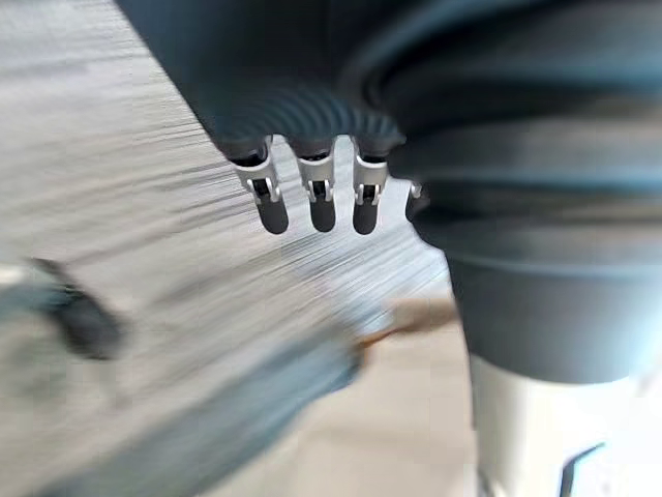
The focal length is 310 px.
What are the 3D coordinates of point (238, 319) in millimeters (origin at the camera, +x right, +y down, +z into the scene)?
(-191, 116, 591)

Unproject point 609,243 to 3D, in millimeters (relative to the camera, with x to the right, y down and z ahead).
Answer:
(47, -2, 54)

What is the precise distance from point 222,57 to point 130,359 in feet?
1.819

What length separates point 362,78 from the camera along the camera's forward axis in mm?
64

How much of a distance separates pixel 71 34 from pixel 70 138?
7.90 inches

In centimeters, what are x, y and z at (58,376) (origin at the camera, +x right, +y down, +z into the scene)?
(-39.5, 16.6, 43.9)

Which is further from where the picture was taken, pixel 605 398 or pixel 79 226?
pixel 79 226

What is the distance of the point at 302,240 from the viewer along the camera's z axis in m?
0.725

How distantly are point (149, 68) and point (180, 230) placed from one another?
0.352 meters

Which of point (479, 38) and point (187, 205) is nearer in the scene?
point (479, 38)

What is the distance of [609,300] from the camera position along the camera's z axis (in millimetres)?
60

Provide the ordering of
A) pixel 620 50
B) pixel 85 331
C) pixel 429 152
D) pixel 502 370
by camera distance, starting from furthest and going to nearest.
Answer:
1. pixel 85 331
2. pixel 502 370
3. pixel 429 152
4. pixel 620 50

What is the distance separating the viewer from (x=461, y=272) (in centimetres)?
7.6

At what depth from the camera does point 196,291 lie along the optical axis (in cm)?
56.7

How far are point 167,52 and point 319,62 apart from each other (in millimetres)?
35

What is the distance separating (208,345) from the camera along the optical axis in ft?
1.813

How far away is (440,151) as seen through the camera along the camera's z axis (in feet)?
0.206

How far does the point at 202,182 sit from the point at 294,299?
0.304m

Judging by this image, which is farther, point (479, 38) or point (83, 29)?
point (83, 29)

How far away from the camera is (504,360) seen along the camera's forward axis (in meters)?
0.085

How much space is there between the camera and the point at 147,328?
51.2cm

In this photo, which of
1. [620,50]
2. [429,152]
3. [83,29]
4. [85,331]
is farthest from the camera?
[83,29]

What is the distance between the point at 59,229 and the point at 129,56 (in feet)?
1.239
